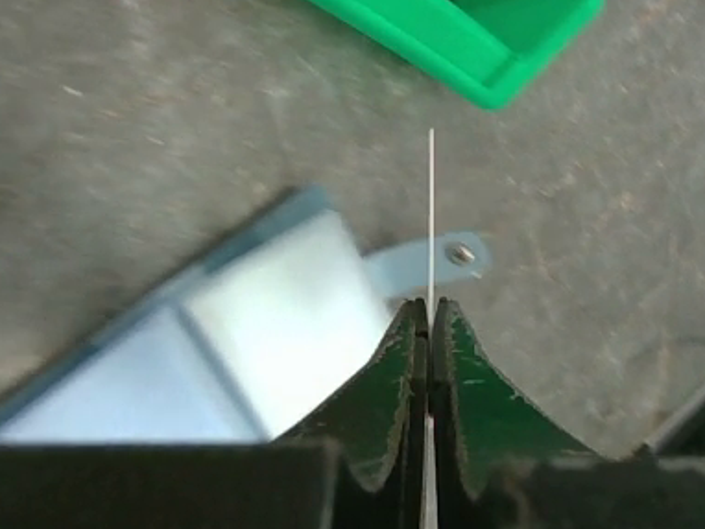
Looking through the camera, point [251, 129] is about 10.8 inches away.
Point [410, 23] sits 10.9 inches from the camera.
As for point [480, 163] and point [552, 8], the farther away is point [480, 163].
Going straight from point [268, 323] to point [471, 37] covers 5.6 inches.
The camera depth at point [471, 37] is 11.4 inches.
Relative to the camera, point [268, 323] sits at a depth of 10.2 inches.
